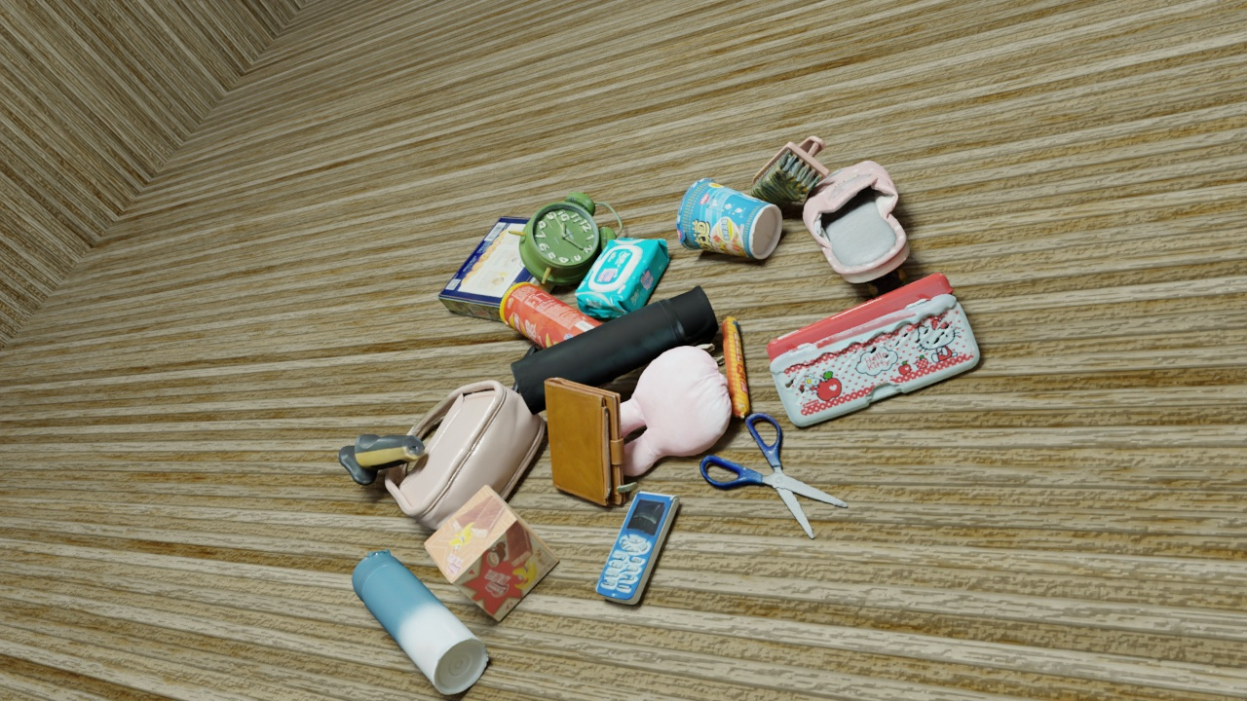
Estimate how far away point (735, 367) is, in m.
1.022
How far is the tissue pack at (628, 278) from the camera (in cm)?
121.9
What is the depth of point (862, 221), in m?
1.024
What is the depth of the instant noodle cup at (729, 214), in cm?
115.3
